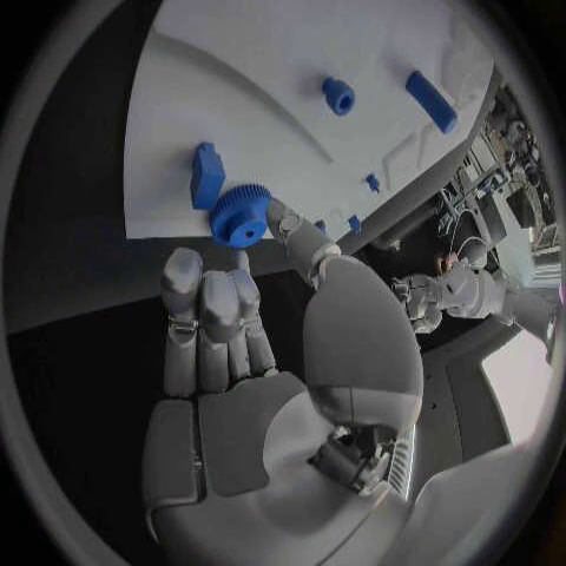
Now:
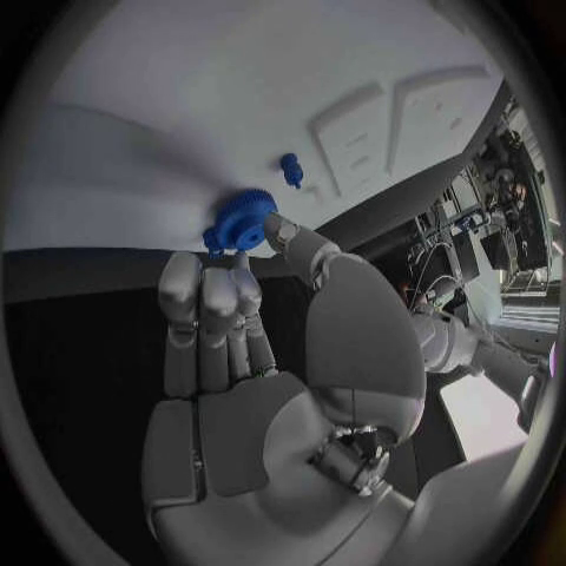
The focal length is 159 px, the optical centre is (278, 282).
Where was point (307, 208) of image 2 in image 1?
[369, 201]
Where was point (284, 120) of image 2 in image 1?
[374, 159]
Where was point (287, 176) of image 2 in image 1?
[372, 186]
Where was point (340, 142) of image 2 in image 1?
[396, 164]
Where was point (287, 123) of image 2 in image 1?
[375, 160]
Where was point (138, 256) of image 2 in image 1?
[258, 247]
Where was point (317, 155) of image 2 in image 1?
[383, 171]
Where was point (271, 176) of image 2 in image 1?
[359, 186]
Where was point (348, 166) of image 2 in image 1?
[397, 174]
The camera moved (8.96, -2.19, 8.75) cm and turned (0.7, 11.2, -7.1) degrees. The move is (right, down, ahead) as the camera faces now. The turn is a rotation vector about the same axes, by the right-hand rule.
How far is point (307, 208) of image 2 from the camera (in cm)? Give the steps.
In image 1: (369, 201)
Lens distortion: too large to triangulate
Depth by eye ≈ 18.4 cm
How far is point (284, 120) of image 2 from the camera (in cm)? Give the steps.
In image 1: (374, 159)
Lens distortion: too large to triangulate
Depth by eye ≈ 7.5 cm
